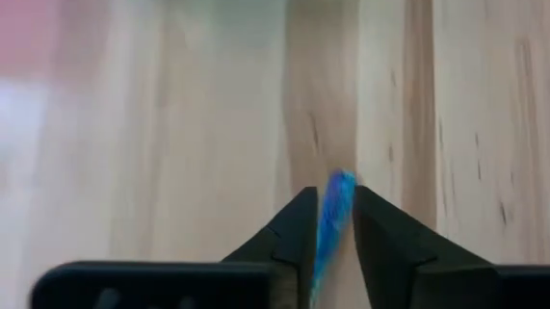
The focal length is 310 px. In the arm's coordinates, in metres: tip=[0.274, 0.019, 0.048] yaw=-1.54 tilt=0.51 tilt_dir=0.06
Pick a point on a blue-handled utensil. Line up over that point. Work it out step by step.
Blue-handled utensil: pixel (331, 216)
Spot straight below the gripper: (331, 200)
Error right in the picture ≈ 0.001 m
Error up in the picture ≈ -0.008 m
Picture right, in the arm's axes = (cos(yaw), sin(yaw)) = (cos(-1.54), sin(-1.54)) = (0.031, -1.000)
Picture up, in the arm's axes = (-sin(yaw), cos(yaw)) = (1.000, 0.031)
Move = error right × picture right + error up × picture up = 0.001 × (0.031, -1.000) + (-0.008) × (1.000, 0.031) = (-0.008, -0.001) m
Target = tip + move = (0.274, 0.019) + (-0.008, -0.001) = (0.266, 0.018) m
Length of the move = √((-0.008)² + (-0.001)²) = 0.008 m
Lined up to begin with (within 0.02 m)? 0.008 < 0.02, so yes
